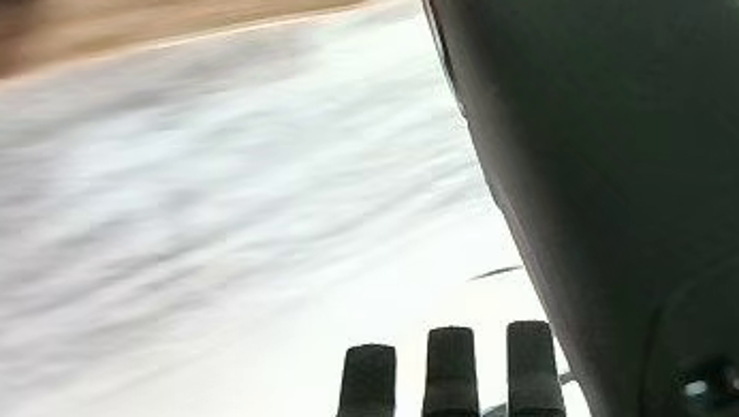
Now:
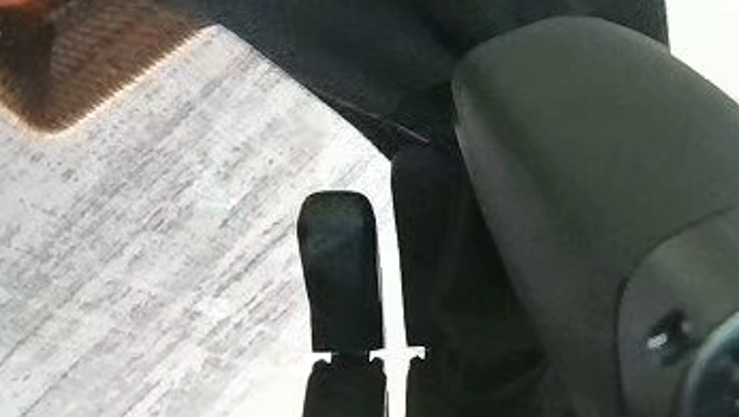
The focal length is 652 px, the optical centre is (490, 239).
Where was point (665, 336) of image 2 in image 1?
on the gripper
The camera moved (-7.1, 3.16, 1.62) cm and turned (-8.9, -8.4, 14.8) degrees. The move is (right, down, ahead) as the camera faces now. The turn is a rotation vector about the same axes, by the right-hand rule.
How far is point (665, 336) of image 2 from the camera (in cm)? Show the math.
In image 1: it moves with the camera, so can't triangulate
Depth ≈ 5.6 cm
